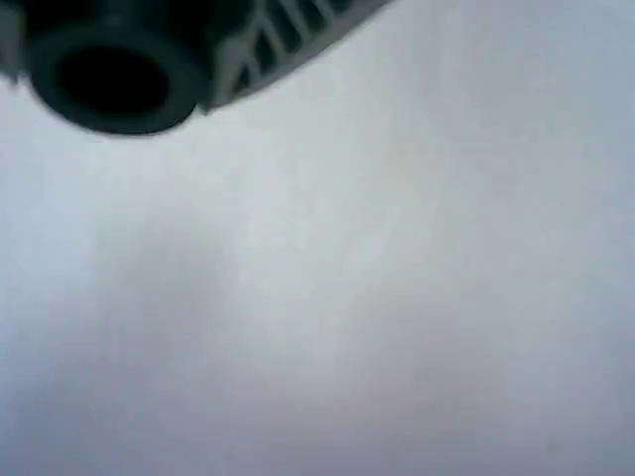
**Question:** From the camera's point of view, is the point at (543, 108) or the point at (612, 351) farther away? Answer in a sentence.
**Answer:** Between the point at (543, 108) and the point at (612, 351), the one that lies farther from the camera is the point at (612, 351).

**Question:** how far away is the point at (365, 43) from the camera in this shot
Answer in a sentence.
**Answer:** The point at (365, 43) lies at roughly 0.148 m from the camera.

**Question:** How distant is the point at (296, 89) from the point at (543, 108)? Answer in a sentence.
**Answer:** The actual distance between the point at (543, 108) and the point at (296, 89) is close to 0.084 m.

**Question:** How far are the point at (365, 43) and the point at (534, 101) from each other? Answer in a sentence.
**Answer:** Measured in 3D, the distance from the point at (365, 43) to the point at (534, 101) is 0.061 m.

